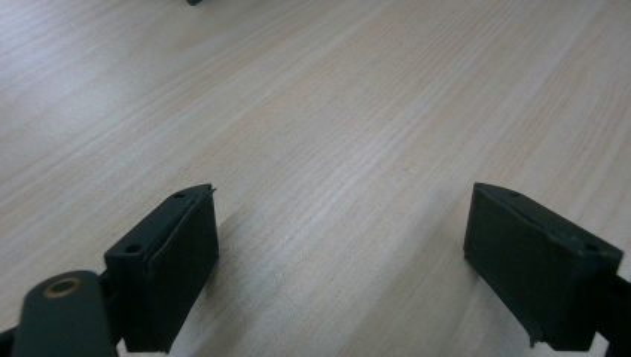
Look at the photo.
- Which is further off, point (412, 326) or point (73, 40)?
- Point (73, 40)
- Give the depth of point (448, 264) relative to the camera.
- 102 millimeters
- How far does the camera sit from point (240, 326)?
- 92 millimeters
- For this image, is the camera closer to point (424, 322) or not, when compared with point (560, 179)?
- Yes
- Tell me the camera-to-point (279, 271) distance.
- 100 millimeters
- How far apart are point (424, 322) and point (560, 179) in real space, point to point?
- 74 millimeters
